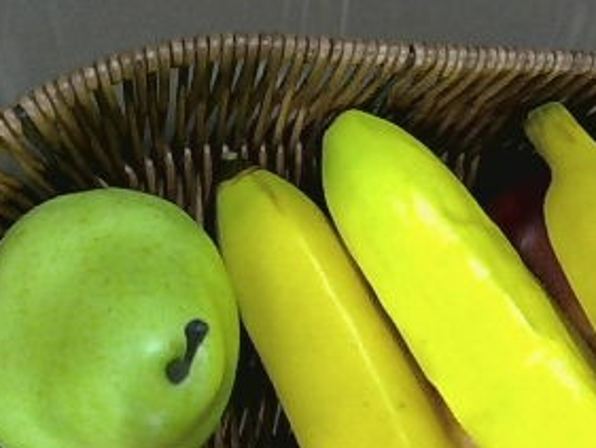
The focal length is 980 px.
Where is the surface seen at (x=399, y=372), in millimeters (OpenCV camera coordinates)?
(25, 37, 250)

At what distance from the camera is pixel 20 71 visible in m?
0.274

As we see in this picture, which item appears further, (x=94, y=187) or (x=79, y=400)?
(x=94, y=187)

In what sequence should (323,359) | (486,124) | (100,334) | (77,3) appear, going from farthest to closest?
(486,124) > (77,3) > (323,359) > (100,334)

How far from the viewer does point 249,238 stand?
0.853ft

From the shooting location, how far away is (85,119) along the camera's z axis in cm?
25.0

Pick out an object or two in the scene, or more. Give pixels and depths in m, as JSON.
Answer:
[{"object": "green pear", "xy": [92, 330], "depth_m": 0.229}, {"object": "bananas", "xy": [503, 364], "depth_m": 0.238}]

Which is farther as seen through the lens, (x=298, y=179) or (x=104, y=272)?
(x=298, y=179)

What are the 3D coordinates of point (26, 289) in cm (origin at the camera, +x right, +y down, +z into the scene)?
(-6.5, 1.6, 23.3)

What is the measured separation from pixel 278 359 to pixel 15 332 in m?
0.068

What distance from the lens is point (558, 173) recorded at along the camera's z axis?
0.866ft

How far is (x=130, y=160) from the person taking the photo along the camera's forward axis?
0.908 feet

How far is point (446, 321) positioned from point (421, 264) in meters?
0.015

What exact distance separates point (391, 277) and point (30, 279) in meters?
0.089

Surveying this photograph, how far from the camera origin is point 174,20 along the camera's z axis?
0.940 ft

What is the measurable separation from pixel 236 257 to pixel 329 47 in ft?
0.200

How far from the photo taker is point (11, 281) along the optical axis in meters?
0.235

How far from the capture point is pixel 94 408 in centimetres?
23.0
